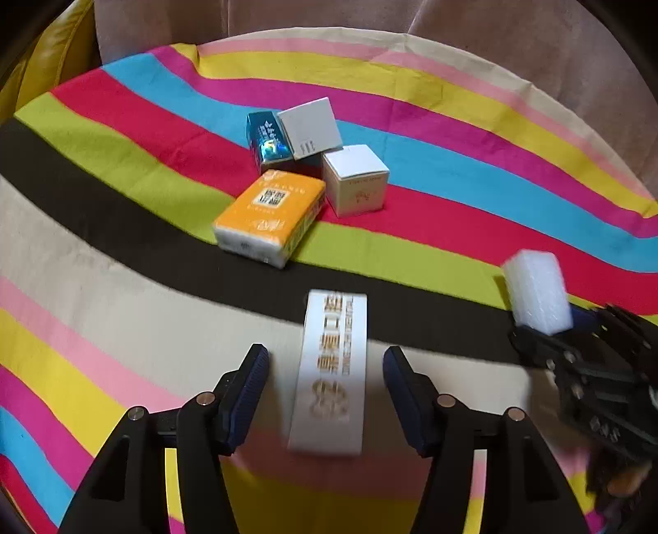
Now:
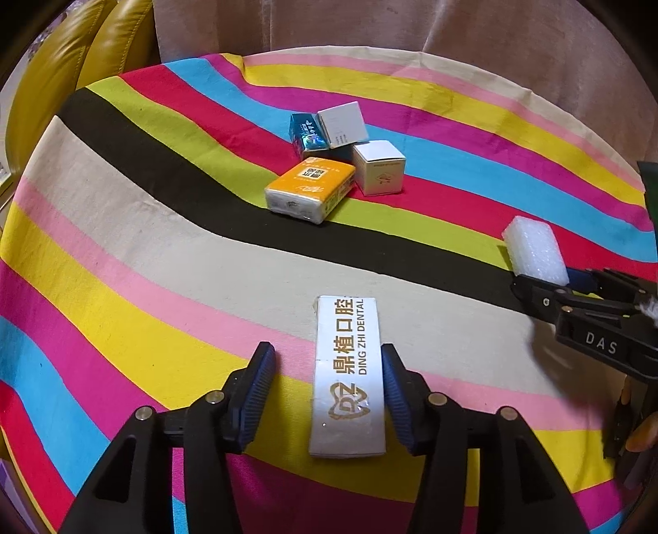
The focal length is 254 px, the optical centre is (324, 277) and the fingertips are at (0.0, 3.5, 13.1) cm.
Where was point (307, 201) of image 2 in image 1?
[264, 244]
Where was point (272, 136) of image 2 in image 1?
[226, 142]
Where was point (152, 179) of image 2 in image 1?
[85, 222]
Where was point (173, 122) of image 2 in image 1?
[105, 142]
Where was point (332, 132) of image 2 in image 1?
[297, 139]
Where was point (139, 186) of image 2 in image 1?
[72, 232]
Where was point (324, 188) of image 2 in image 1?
[285, 222]
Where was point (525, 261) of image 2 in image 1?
[529, 308]
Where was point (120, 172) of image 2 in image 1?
[51, 217]
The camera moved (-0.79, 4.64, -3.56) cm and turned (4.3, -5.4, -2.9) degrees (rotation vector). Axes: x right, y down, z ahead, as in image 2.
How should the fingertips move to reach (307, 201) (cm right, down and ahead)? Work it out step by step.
Same point in image 1: (264, 244)
Lens distortion: small
Corrected for the turn = (264, 244) rotated by (-4.3, 5.4, 2.9) degrees = (290, 261)
Disparity in y = 261 - 201 = 60 px
Pixels from centre = 261 - 277 = -16 px
Depth = (focal length * move down - pixels from centre * move ahead) / disparity = (254 * 4.64 - (-16) * (-3.56)) / 60 = (1178.56 - 56.96) / 60 = 1121.6 / 60 = 18.7 cm
Right of the camera = (x - centre x) * depth / focal length = (307 - 324) * 18.7 / 254 = -1.3 cm
Down from the camera = (y - centre y) * depth / focal length = (201 - 277) * 18.7 / 254 = -5.6 cm
Offset = (right, down, depth) - fingertips = (-1.3, -5.6, 18.7) - (0.0, 3.5, 13.1) = (-1.3, -9.1, 5.6) cm
Between the fingers? no
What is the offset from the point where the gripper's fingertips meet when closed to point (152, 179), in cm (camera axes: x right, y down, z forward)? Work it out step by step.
Same point in image 1: (85, 222)
Lens distortion: too large to triangulate
Estimated depth: about 17.1 cm
Right of the camera: about -15.0 cm
Down from the camera: about -8.5 cm
Offset = (right, down, depth) - fingertips = (-15.0, -8.5, 17.1) - (0.0, 3.5, 13.1) = (-15.0, -12.0, 4.0) cm
Between the fingers? no
